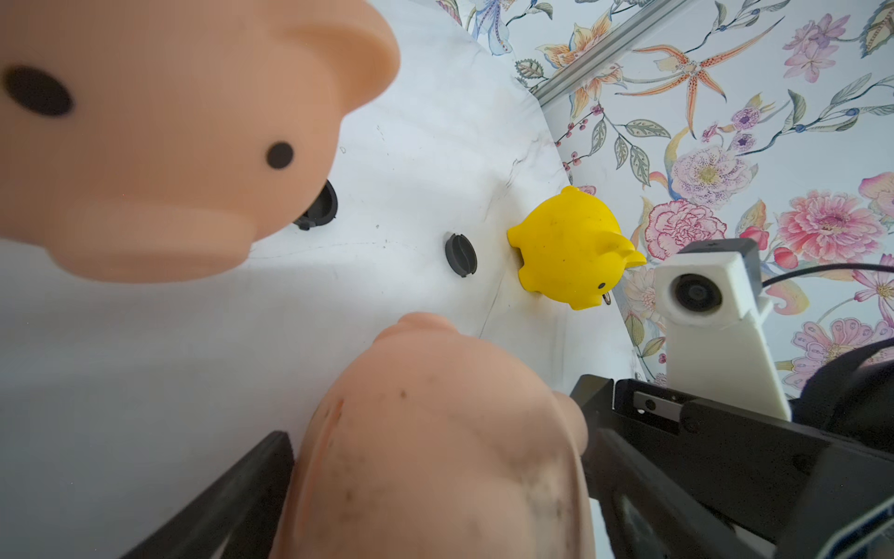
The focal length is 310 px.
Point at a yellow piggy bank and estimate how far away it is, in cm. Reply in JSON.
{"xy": [579, 253], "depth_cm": 29.7}
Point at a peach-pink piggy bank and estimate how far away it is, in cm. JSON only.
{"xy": [175, 107], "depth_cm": 5.9}
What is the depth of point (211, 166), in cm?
6.9
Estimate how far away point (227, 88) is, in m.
0.064
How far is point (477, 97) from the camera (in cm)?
43.6
